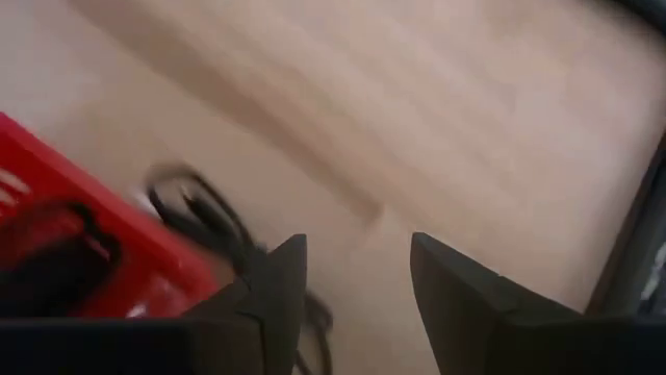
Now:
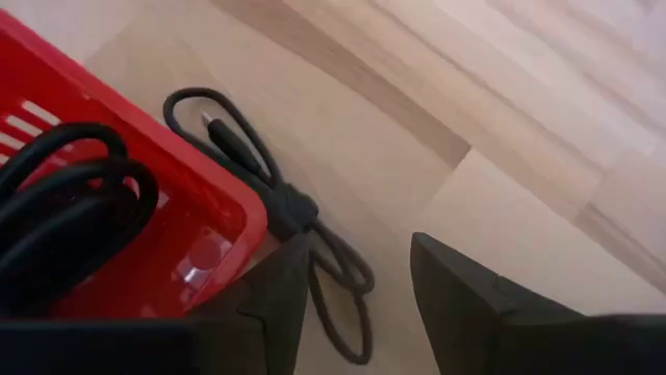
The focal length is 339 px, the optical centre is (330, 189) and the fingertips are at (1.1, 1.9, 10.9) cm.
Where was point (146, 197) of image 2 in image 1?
[114, 259]
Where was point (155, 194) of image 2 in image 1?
[119, 258]
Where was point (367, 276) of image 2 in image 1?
[327, 319]
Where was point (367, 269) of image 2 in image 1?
[327, 312]
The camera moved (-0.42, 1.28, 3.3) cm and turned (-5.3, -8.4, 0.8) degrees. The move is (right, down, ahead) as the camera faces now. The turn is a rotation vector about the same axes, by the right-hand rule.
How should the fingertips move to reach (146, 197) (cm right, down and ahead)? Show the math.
In image 1: (114, 259)
Lens distortion: small
Corrected for the turn = (114, 259) rotated by (5.3, 8.4, -0.8) degrees = (181, 225)
Shift in x = 181 - 146 = 35 px
Pixels from centre = 181 - 330 = -149 px
Depth = (focal length * move right - pixels from centre * move ahead) / shift = (339 * (-0.42) - (-149) * 3.3) / 35 = (-142.38 - (-491.7)) / 35 = 349.32 / 35 = 10.0 cm
Right of the camera = (x - centre x) * depth / focal length = (146 - 330) * 10.0 / 339 = -5.4 cm
Down from the camera = (y - centre y) * depth / focal length = (197 - 189) * 10.0 / 339 = 0.2 cm
Offset = (right, down, depth) - fingertips = (-5.4, 0.2, 10.0) - (1.1, 1.9, 10.9) = (-6.5, -1.7, -0.9) cm
Between the fingers? no
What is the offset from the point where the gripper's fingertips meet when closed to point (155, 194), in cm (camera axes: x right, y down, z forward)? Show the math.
In image 1: (119, 258)
Lens distortion: small
Corrected for the turn = (119, 258) rotated by (5.3, 8.4, -0.8) degrees = (186, 224)
Shift in x = 186 - 155 = 31 px
Pixels from centre = 186 - 330 = -144 px
Depth = (focal length * move right - pixels from centre * move ahead) / shift = (339 * (-0.42) - (-144) * 3.3) / 31 = (-142.38 - (-475.2)) / 31 = 332.82 / 31 = 10.7 cm
Right of the camera = (x - centre x) * depth / focal length = (155 - 330) * 10.7 / 339 = -5.5 cm
Down from the camera = (y - centre y) * depth / focal length = (194 - 189) * 10.7 / 339 = 0.2 cm
Offset = (right, down, depth) - fingertips = (-5.5, 0.2, 10.7) - (1.1, 1.9, 10.9) = (-6.6, -1.7, -0.2) cm
Between the fingers? no
